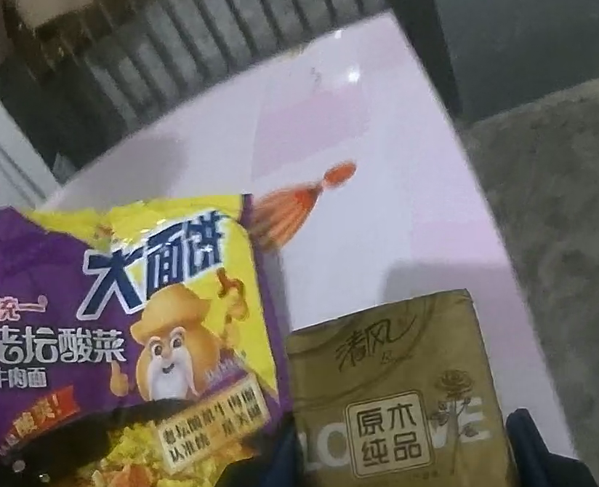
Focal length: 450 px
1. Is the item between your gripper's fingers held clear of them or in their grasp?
It looks to be in the grasp of my gripper's fingers.
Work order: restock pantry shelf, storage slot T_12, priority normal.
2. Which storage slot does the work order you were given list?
The work order lists storage slot T_12.
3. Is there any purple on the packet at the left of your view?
Yes, part of that packet is purple.
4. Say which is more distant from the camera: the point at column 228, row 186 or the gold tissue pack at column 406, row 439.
the point at column 228, row 186
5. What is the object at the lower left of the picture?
A packet of instant noodles
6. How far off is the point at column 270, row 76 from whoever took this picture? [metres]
about 0.461 metres
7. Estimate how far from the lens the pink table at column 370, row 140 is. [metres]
about 0.285 metres
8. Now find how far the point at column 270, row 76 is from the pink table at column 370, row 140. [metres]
about 0.224 metres
